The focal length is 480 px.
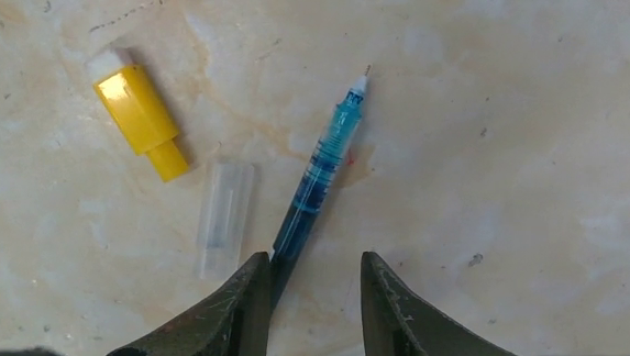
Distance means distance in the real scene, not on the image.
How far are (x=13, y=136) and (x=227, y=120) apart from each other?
0.224ft

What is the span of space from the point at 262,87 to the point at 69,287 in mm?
97

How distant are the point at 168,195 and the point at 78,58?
4.9cm

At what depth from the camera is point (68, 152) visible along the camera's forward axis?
0.506ft

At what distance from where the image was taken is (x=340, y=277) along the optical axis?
0.165m

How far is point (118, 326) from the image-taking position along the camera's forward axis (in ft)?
0.556

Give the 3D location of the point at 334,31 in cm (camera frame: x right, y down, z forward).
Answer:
(0.6, -4.4, 14.5)

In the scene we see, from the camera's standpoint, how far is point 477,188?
0.157m

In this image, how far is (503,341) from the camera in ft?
0.560

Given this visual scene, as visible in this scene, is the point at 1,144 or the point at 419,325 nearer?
the point at 419,325

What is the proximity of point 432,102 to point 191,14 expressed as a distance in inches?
3.08

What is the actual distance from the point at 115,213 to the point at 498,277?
0.437 ft

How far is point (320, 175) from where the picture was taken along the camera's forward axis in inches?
5.90

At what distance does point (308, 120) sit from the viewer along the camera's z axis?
0.152m

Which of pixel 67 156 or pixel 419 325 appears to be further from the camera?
pixel 67 156

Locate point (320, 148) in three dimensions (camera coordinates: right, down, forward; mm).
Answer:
(2, -9, 150)

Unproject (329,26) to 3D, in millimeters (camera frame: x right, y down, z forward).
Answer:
(4, -46, 145)

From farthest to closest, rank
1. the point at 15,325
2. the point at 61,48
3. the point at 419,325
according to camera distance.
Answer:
the point at 15,325, the point at 61,48, the point at 419,325

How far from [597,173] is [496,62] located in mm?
52

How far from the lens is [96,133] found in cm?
15.3

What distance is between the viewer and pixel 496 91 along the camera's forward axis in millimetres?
149

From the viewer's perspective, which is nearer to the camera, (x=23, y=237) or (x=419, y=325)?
(x=419, y=325)

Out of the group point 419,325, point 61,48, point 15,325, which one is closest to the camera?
point 419,325
